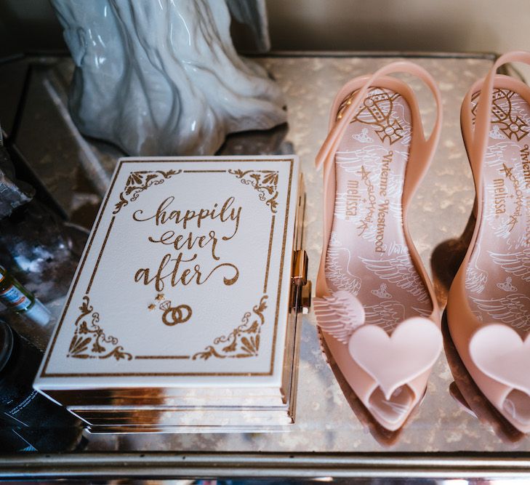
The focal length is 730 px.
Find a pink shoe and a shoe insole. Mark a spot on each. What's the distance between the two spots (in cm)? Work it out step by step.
Pink shoe: pixel (377, 245), depth ≈ 46.3 cm
Shoe insole: pixel (374, 214), depth ≈ 47.4 cm
Offset across the image ≈ 2.0 cm
Depth offset = 47.4 - 46.3 = 1.1 cm
Straight-line distance = √(offset across the image² + depth offset²) = √(2.0² + 1.1²) = 2.3 cm
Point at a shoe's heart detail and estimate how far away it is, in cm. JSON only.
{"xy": [396, 351], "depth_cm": 38.3}
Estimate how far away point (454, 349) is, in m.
0.425
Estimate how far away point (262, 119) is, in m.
0.527
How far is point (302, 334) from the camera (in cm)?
44.2
